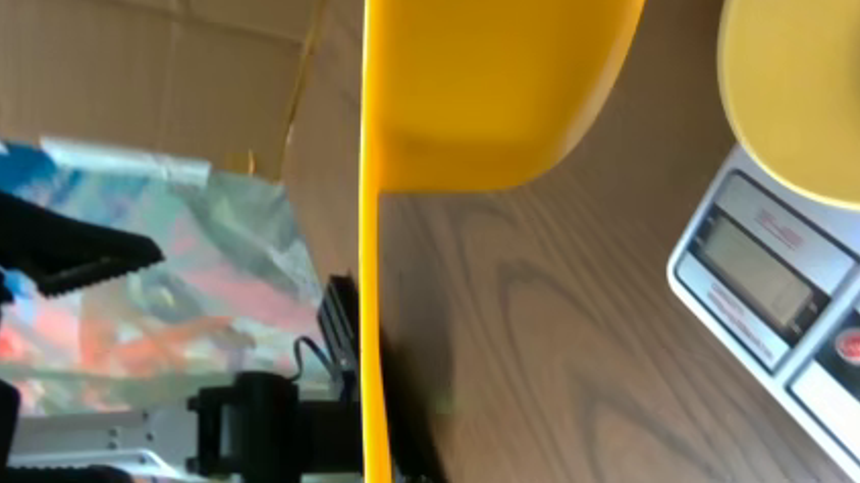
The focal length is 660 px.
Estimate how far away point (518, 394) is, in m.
0.429
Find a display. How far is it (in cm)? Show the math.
Location: (767, 282)
Edges: (710, 233), (798, 312)
Apparent span = √((798 − 710)² + (312 − 233)²) = 118 px
Actual span ≈ 5.0 cm
Distance = focal length × actual span / apparent span = 660 × 5.0 / 118 = 28.0 cm
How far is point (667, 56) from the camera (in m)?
0.334
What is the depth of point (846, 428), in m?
0.229
